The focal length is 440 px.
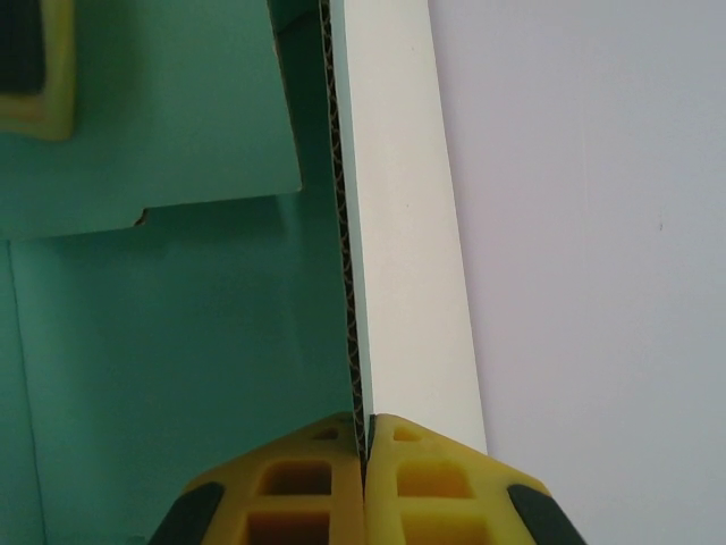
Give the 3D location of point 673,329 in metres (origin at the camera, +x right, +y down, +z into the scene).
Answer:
(0.280, 0.053, 0.399)

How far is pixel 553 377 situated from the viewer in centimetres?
47.9

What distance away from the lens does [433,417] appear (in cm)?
39.0

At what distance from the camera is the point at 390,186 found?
12.94 inches

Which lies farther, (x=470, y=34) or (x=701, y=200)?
(x=470, y=34)

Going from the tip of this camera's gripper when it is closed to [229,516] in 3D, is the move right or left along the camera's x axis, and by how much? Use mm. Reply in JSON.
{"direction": "left", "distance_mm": 19}

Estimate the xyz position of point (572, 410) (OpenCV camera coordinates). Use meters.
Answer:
(0.226, 0.152, 0.482)

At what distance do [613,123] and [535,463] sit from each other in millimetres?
391

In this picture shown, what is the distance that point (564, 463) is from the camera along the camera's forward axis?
0.512 metres

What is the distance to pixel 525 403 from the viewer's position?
508 mm

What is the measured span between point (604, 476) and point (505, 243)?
0.289 meters

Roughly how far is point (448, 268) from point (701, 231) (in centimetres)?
21.0

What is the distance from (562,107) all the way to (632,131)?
0.060 meters

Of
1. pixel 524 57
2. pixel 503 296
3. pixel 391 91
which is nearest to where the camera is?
pixel 391 91

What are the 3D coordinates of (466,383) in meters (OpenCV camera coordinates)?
(0.107, 0.118, 0.469)

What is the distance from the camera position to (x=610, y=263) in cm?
40.5

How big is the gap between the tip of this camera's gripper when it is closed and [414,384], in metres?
0.270

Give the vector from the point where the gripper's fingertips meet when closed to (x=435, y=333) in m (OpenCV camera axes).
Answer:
(0.061, 0.019, 0.301)

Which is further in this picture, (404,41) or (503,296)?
(503,296)

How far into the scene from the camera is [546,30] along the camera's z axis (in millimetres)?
370

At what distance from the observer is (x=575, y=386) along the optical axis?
46.9cm

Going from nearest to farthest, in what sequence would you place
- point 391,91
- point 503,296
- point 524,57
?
point 391,91 → point 524,57 → point 503,296

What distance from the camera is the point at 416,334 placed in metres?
0.360

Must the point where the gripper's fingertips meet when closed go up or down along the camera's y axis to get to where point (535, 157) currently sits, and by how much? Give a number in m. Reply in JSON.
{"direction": "up", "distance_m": 0.140}

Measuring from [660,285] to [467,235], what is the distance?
180 millimetres

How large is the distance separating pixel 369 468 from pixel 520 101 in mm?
400
